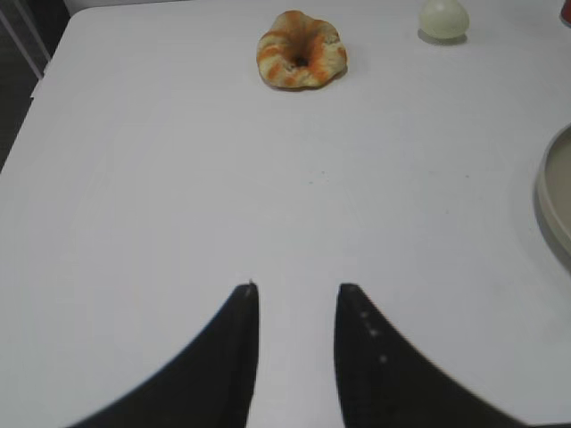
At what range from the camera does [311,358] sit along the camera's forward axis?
311mm

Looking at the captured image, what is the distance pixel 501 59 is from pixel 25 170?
523 mm

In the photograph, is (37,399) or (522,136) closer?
(37,399)

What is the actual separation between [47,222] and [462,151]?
0.385 m

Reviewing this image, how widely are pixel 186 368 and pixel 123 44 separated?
0.556m

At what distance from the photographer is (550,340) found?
31.5cm

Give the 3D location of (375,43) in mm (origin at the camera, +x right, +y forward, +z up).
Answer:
(110, 540, 191)

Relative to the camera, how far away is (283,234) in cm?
37.1

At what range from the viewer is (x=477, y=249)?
35.8 cm

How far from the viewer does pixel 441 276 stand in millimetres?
344

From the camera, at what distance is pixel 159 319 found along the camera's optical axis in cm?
32.9

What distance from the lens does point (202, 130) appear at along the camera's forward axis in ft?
1.480

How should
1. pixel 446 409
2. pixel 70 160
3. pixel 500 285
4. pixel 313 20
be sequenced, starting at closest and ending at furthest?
pixel 446 409 < pixel 500 285 < pixel 70 160 < pixel 313 20

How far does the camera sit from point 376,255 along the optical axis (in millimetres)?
357

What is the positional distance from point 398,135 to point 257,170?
0.146 metres

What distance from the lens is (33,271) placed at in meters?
0.357

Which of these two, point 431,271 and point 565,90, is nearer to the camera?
point 431,271

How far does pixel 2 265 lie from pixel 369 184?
318 millimetres

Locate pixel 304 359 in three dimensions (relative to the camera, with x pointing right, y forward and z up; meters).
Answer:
(0.013, 0.311, -0.113)

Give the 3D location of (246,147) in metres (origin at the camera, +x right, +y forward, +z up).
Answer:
(-0.039, 0.435, 0.052)

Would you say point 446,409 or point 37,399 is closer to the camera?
point 446,409

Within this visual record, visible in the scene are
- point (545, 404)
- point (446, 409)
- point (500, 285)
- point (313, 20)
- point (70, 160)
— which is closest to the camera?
point (446, 409)

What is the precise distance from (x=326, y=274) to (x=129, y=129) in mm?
257
